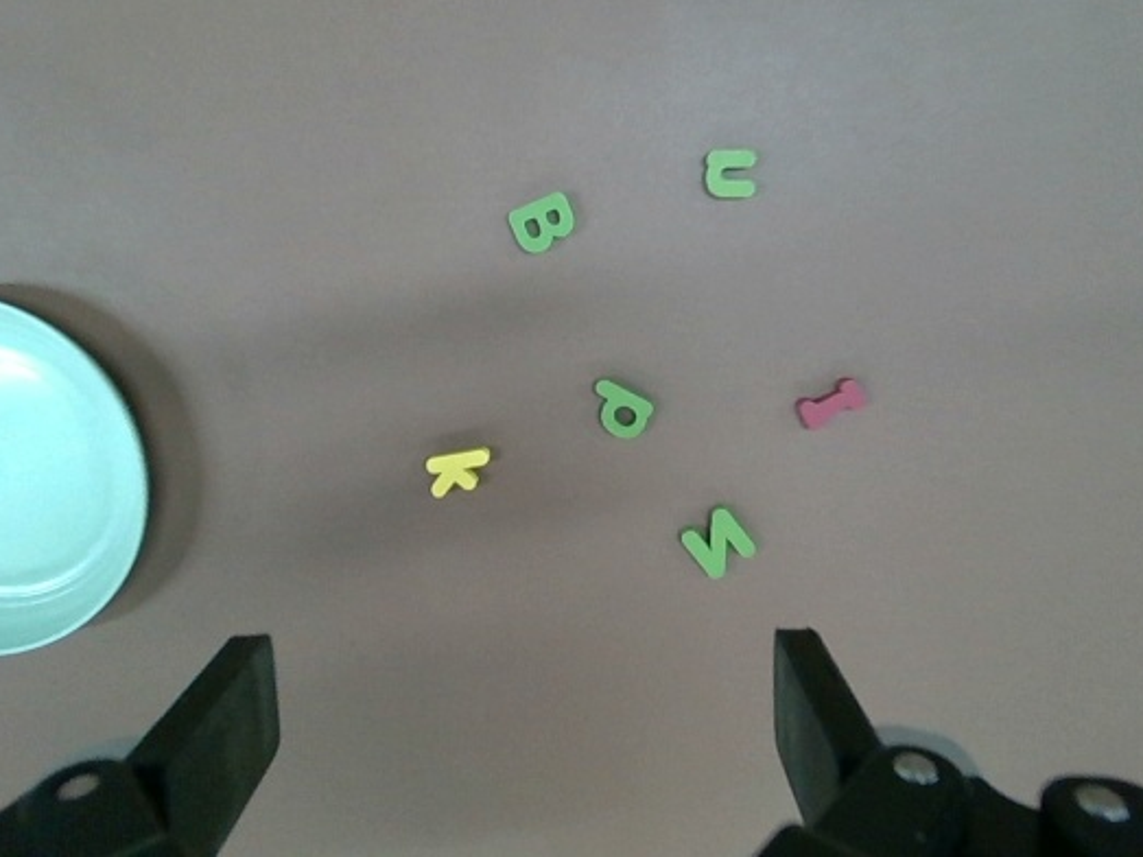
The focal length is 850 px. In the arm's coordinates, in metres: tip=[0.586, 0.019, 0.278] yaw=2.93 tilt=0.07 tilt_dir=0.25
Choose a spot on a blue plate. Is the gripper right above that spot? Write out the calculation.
Blue plate: pixel (12, 453)
Spot straight below the gripper: (588, 371)
Error right in the image ≈ -0.314 m
Error up in the image ≈ -0.043 m
Image right, in the arm's axes = (cos(yaw), sin(yaw)) = (cos(2.93), sin(2.93)) = (-0.978, 0.210)
Image up, in the arm's axes = (-sin(yaw), cos(yaw)) = (-0.210, -0.978)
Move = error right × image right + error up × image up = -0.314 × (-0.978, 0.210) + (-0.043) × (-0.210, -0.978) = (0.316, -0.024) m
Target = tip + move = (0.586, 0.019) + (0.316, -0.024) = (0.902, -0.005) m
Length of the move = √(0.316² + (-0.024)²) = 0.317 m
Lined up (within 0.02 m)? 0.317 ≥ 0.02, so no
